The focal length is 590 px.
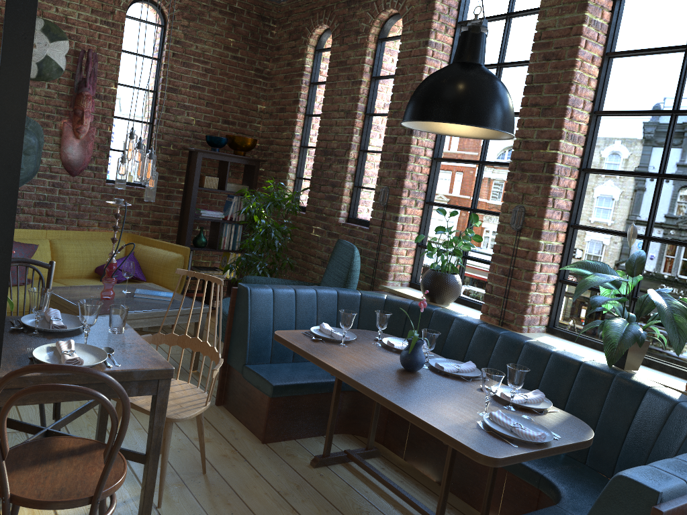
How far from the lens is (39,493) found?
1771 mm

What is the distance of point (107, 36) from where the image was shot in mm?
5150

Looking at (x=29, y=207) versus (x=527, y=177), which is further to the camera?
(x=29, y=207)

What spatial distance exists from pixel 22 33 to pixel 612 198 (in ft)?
11.0

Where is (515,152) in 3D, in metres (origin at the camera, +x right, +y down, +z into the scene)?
(1.06, -0.65, 3.76)

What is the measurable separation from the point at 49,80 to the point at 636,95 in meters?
4.46

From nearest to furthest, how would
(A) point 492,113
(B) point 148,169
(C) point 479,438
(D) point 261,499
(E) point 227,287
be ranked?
1. (C) point 479,438
2. (A) point 492,113
3. (D) point 261,499
4. (B) point 148,169
5. (E) point 227,287

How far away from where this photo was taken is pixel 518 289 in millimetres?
3699

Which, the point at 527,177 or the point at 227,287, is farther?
the point at 227,287

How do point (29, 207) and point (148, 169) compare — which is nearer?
point (148, 169)

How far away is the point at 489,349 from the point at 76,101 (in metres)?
4.00

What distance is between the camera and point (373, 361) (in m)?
3.09

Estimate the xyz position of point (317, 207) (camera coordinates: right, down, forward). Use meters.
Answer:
(-0.24, -0.45, 5.37)

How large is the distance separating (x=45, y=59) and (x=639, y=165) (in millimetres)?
4518

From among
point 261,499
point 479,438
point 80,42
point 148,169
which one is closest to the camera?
point 479,438

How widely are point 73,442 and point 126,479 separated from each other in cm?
75

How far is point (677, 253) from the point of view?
3.30 meters

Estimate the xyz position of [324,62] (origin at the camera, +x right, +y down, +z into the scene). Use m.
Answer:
(-0.19, -1.87, 5.64)

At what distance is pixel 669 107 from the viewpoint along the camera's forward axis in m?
3.37

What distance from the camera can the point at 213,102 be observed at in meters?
5.90

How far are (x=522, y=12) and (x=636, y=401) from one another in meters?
2.60

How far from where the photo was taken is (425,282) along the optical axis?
166 inches

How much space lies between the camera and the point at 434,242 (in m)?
4.36
